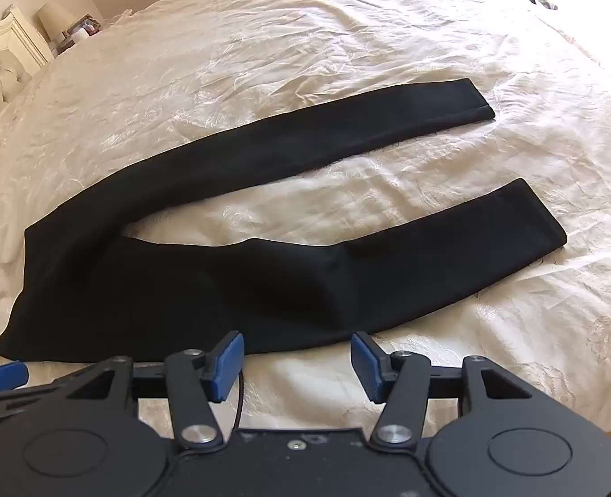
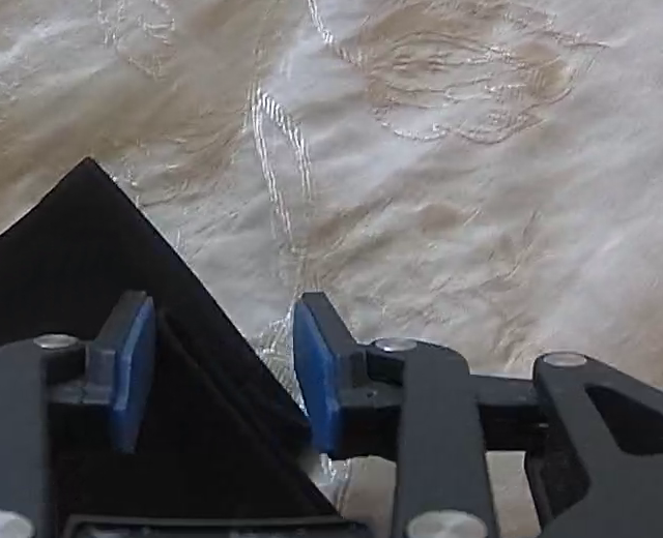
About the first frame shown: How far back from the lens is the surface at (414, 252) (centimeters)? Close to 30.9 cm.
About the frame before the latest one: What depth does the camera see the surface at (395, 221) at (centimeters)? Around 34.0 cm.
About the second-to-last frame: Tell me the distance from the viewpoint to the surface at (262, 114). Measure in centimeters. 47.0 cm, roughly.
